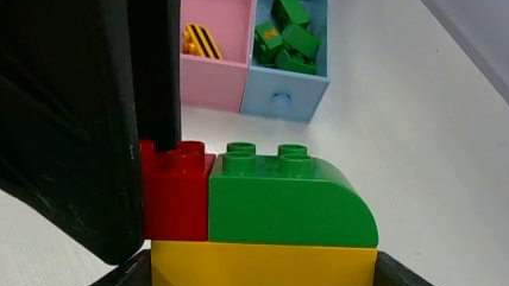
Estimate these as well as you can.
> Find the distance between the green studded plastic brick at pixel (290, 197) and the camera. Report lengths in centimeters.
12.6
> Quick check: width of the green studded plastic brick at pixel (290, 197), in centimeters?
4.0
